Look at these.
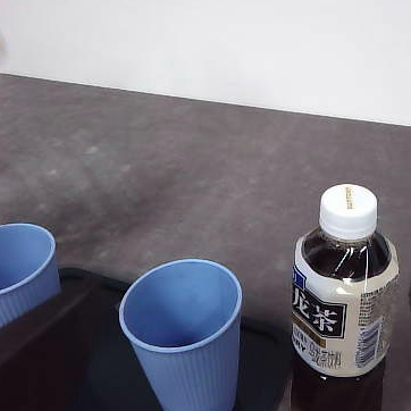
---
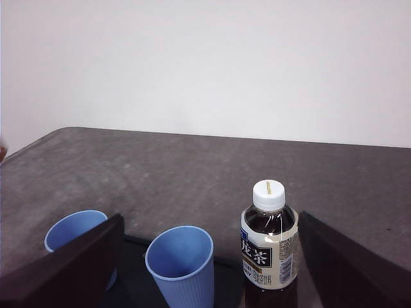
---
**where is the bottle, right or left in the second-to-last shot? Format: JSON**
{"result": "right"}

